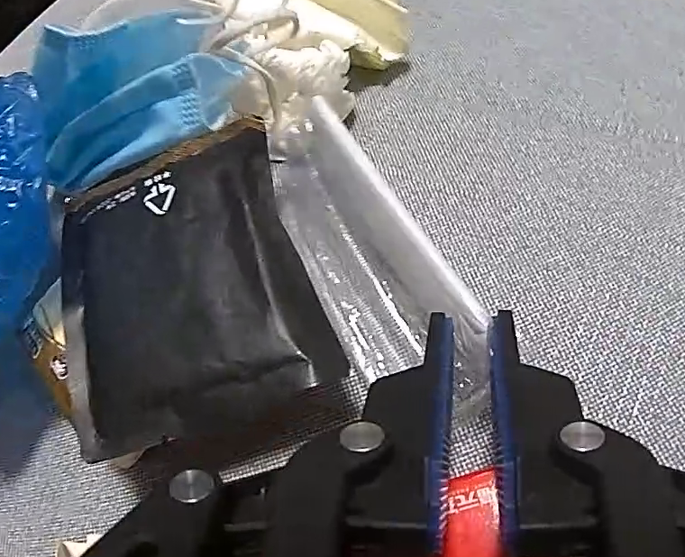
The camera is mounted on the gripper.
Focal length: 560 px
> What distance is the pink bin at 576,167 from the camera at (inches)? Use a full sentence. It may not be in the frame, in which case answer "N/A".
N/A
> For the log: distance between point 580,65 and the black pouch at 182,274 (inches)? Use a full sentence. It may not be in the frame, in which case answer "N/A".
The distance separating point 580,65 and the black pouch at 182,274 is roughly 6.1 inches.
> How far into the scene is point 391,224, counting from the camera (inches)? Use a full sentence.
The distance from the camera to point 391,224 is 5.7 inches.
